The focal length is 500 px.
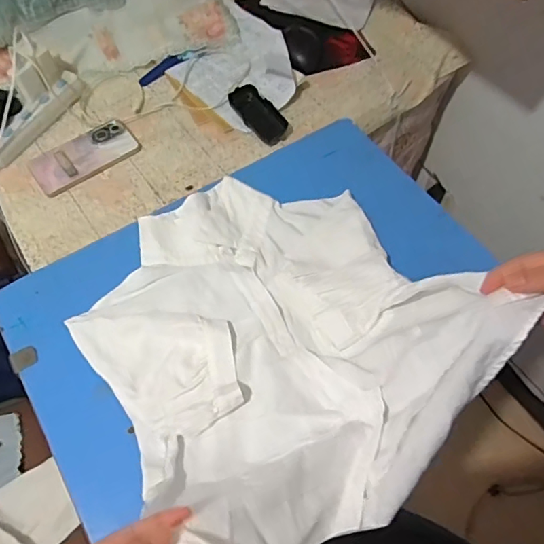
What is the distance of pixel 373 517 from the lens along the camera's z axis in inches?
17.90

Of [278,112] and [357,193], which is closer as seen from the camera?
[357,193]

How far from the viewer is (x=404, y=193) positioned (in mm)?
738

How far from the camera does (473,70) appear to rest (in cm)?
96.4

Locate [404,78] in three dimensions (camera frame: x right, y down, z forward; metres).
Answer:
(0.247, -0.362, 0.931)

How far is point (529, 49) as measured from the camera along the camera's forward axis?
82.2cm

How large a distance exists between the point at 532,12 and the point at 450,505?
1147 mm

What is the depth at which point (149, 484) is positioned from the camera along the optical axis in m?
0.493

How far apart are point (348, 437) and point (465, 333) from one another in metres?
0.171

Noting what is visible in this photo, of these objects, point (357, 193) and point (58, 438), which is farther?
point (357, 193)

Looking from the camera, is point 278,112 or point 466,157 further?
point 466,157

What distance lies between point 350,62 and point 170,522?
0.796 metres

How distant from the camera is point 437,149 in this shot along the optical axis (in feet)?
3.813

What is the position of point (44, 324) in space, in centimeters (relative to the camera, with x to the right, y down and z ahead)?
(-30.0, 7.0, 64.6)

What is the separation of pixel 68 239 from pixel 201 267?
0.218 metres

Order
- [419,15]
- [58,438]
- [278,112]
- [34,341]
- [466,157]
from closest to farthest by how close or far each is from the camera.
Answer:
[58,438], [34,341], [278,112], [419,15], [466,157]

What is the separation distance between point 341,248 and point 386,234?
0.072m

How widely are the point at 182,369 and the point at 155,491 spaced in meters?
0.146

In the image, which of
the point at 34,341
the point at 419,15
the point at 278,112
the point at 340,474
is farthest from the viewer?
the point at 419,15

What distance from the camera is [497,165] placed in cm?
105.4

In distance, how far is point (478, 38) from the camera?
899 mm

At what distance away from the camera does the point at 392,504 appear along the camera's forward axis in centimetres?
44.5

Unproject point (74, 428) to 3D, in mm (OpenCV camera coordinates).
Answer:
(-231, 182, 575)
